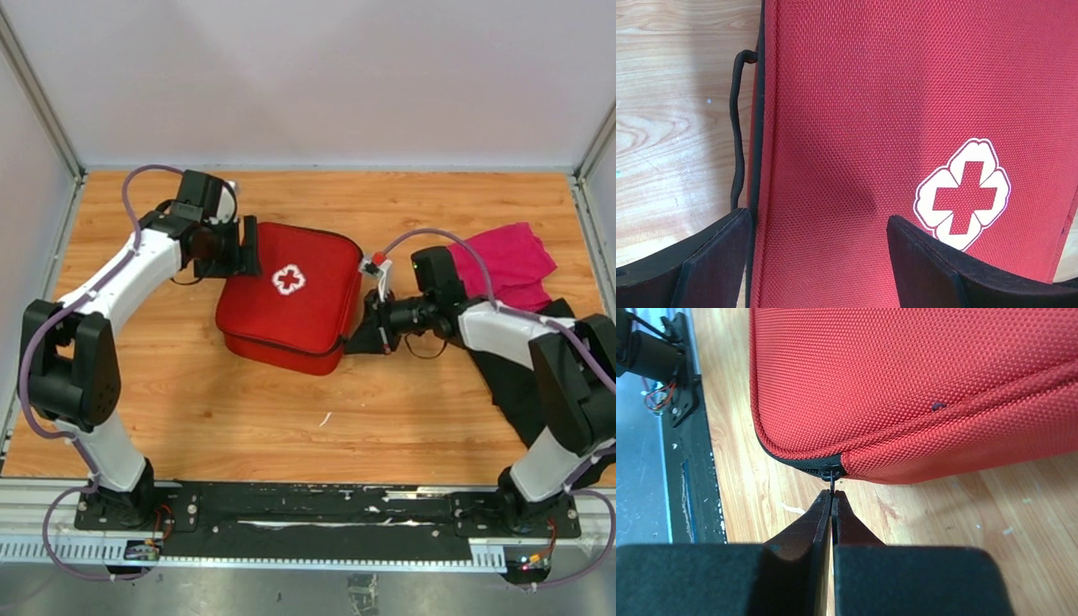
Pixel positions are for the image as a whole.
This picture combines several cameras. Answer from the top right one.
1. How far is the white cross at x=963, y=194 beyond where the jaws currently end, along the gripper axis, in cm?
1.9 cm
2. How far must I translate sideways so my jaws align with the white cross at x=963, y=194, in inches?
3.0 in right
